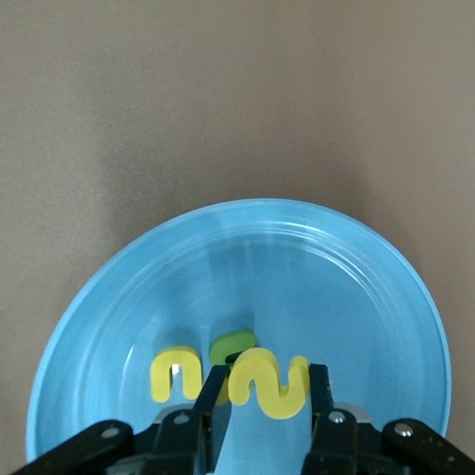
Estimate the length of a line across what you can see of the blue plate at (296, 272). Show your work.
Real size ≈ 17.7 cm
Opposite edges: (52, 335), (436, 311)
Apparent size = √((436 - 52)² + (335 - 311)²) = 385 px
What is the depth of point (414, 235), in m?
0.223
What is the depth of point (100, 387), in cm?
17.3
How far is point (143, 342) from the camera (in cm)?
18.0
